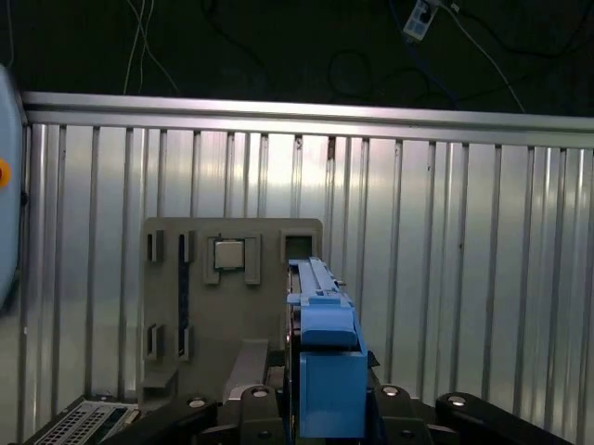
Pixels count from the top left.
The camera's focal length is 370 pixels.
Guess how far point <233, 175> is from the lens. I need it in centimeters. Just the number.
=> 43.7
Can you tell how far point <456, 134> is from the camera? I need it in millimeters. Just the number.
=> 436
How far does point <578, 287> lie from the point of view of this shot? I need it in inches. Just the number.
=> 17.4
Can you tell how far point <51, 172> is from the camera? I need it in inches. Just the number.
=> 17.1
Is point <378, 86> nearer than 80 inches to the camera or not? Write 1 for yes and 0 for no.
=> 1
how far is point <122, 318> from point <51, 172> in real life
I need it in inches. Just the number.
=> 7.6
